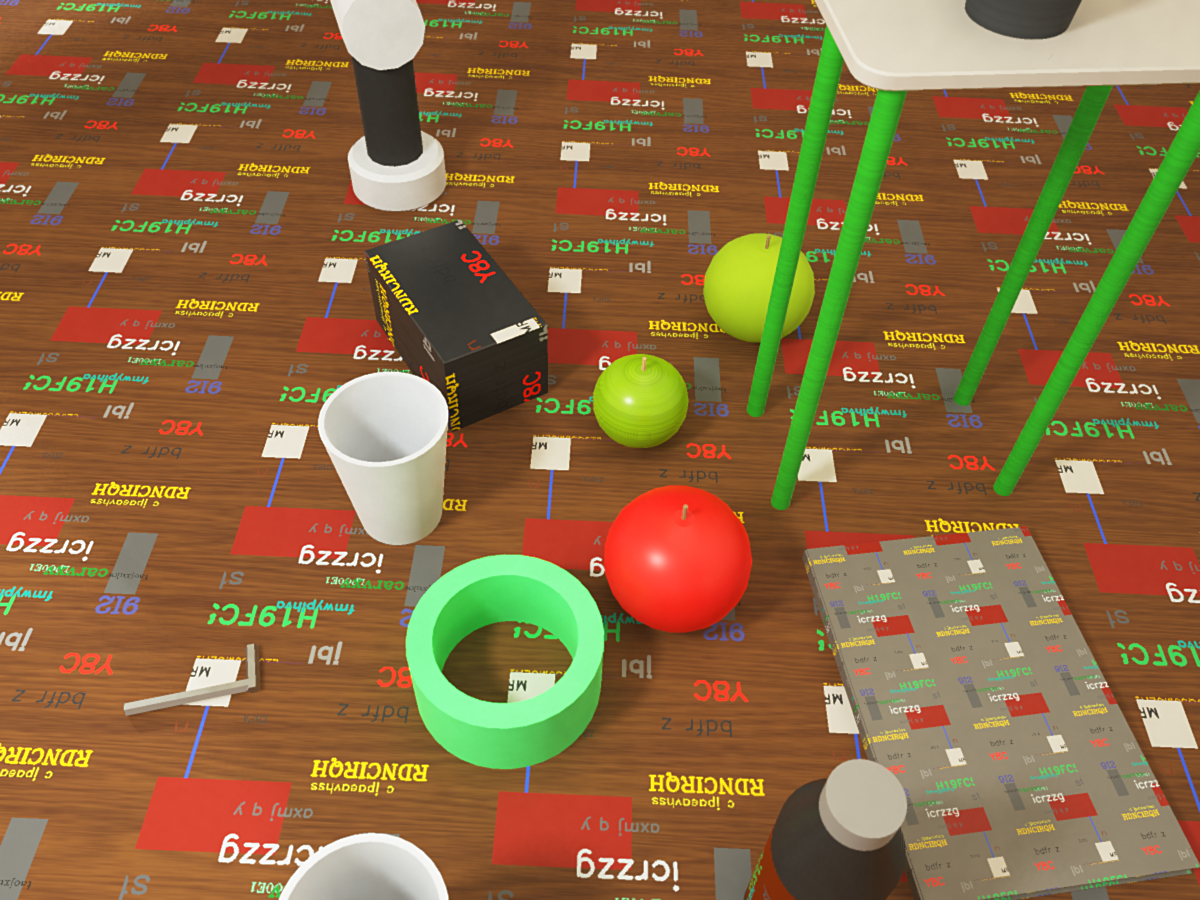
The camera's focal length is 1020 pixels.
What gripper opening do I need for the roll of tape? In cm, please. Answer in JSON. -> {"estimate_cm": 9.9}
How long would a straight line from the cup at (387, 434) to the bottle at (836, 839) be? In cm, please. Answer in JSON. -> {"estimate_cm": 36.1}
